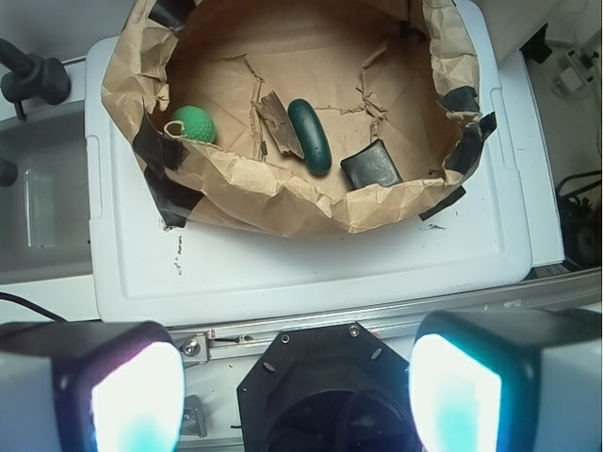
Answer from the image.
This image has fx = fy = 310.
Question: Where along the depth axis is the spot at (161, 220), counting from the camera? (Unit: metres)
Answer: 0.293 metres

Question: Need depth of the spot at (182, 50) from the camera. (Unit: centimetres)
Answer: 28.7 centimetres

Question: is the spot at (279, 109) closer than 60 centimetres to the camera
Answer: yes

